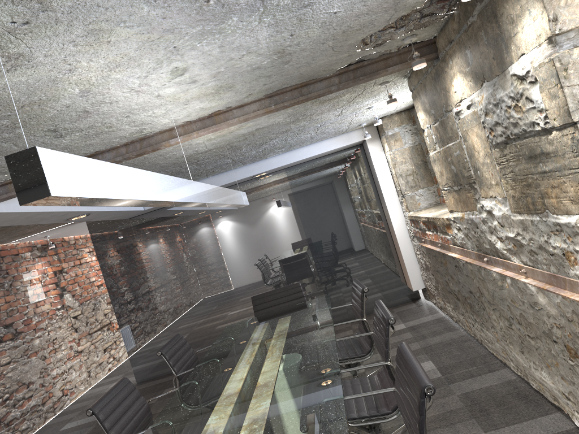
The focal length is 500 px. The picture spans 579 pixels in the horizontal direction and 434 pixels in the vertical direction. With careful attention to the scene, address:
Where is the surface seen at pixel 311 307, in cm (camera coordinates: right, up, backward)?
(17, -70, -389)

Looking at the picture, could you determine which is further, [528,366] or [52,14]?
[528,366]

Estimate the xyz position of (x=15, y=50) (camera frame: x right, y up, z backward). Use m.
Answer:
(-0.81, 0.50, -1.49)

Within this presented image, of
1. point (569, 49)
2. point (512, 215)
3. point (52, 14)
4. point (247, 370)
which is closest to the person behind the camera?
point (52, 14)

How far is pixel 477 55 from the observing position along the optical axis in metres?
2.33

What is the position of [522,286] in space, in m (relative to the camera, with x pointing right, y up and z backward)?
(1.24, -0.37, -2.67)

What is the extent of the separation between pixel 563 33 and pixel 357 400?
1858 mm

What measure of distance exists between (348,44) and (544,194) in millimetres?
1141

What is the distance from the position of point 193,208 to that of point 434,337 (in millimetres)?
3268

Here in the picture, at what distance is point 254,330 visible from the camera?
3.70 m

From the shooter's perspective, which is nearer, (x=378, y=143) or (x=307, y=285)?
(x=378, y=143)

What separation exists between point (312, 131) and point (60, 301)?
3.14 meters

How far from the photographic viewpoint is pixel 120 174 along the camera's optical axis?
59.5 inches

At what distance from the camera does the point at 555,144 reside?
1871 millimetres

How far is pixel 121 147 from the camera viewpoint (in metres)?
3.04

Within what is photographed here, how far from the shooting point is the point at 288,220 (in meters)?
6.18

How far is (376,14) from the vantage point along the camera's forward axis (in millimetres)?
2166

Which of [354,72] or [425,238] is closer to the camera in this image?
[354,72]

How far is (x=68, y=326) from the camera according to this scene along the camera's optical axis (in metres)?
5.21

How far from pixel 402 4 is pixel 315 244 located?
13.8ft

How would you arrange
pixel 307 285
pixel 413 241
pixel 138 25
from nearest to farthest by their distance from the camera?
pixel 138 25 → pixel 413 241 → pixel 307 285

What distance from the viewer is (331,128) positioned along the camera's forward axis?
16.5 feet

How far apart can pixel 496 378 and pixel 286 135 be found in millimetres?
2620
